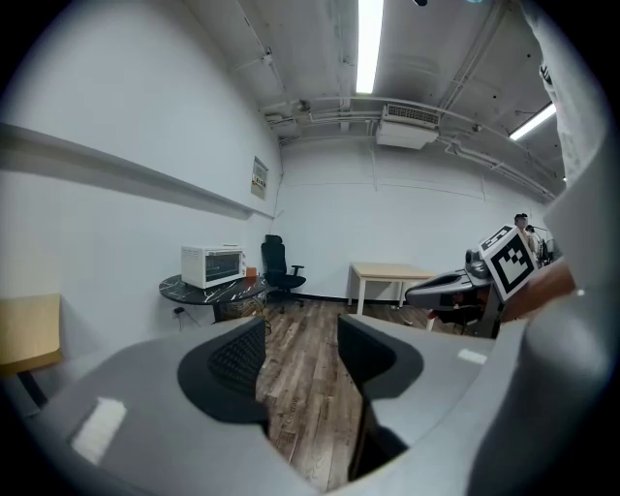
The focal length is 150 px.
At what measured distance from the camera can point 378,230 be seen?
7.750 ft

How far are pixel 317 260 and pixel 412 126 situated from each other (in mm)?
2729

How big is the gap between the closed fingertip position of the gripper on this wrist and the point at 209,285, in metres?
0.933

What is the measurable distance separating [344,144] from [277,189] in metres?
1.551

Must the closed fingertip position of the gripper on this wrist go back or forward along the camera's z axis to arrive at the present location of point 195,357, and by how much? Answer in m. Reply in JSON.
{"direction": "back", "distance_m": 0.069}

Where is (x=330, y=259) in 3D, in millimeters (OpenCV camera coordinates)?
(427, 244, 2509)

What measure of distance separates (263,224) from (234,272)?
142.0 centimetres

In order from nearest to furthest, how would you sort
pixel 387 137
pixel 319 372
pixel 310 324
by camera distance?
pixel 319 372 → pixel 310 324 → pixel 387 137

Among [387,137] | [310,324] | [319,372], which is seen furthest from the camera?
[387,137]

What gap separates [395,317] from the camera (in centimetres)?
187.0

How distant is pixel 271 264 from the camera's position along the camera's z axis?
2319 mm

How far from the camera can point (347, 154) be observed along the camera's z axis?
2.430 metres

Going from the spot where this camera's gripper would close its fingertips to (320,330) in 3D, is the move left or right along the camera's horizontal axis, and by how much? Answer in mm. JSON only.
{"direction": "right", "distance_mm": 158}

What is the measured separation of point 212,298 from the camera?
0.689 m

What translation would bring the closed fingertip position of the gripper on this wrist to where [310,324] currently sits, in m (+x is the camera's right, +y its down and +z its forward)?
(0.046, 0.965, 1.636)

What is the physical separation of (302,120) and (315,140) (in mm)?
569

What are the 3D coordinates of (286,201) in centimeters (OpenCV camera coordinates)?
(-37.2, -80.7, 264.8)

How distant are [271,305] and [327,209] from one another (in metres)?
1.878

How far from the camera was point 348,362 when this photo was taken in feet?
0.250

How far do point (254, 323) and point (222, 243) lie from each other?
1.735 meters

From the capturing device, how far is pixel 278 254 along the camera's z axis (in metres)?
2.490

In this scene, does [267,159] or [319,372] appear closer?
[319,372]

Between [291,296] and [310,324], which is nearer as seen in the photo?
[310,324]

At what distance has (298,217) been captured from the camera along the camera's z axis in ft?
8.548

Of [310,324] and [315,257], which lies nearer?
[310,324]

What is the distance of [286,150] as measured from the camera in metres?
2.637

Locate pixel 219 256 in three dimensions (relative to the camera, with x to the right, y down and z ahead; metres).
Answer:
(-0.569, 0.073, 0.876)
